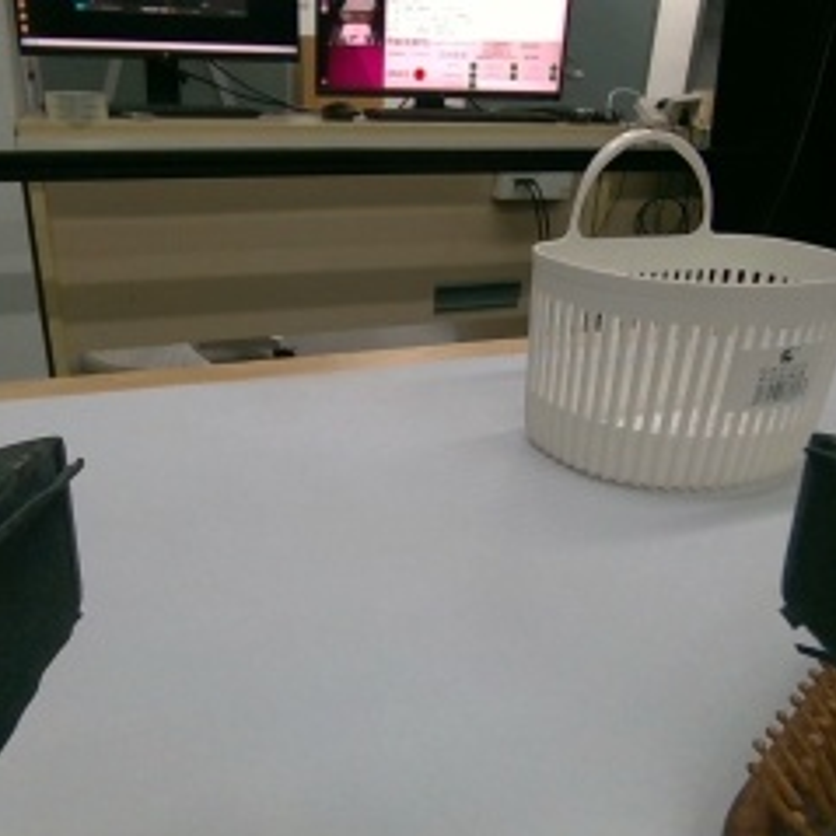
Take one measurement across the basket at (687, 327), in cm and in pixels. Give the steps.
Real span ≈ 14.5 cm
Edge pixels: (534, 271), (832, 374)
Span in pixels = √((832 − 534)² + (374 − 271)²) = 315 px
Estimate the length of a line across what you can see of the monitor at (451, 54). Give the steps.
Real span ≈ 60.4 cm
Edge pixels: (320, 54), (564, 54)
Span in pixels = 564 − 320 = 244 px
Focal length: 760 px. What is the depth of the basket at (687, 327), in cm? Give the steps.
Distance = focal length × real span / span in pixels = 760 × 14.5 / 315 = 35.0 cm
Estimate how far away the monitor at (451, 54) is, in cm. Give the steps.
Distance = focal length × real span / span in pixels = 760 × 60.4 / 244 = 188.1 cm
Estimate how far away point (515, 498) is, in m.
0.354
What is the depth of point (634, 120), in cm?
175.4
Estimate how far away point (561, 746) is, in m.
0.217
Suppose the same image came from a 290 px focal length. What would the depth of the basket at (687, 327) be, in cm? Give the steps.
Distance = focal length × real span / span in pixels = 290 × 14.5 / 315 = 13.3 cm
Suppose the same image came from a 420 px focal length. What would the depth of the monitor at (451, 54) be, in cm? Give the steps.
Distance = focal length × real span / span in pixels = 420 × 60.4 / 244 = 104.0 cm
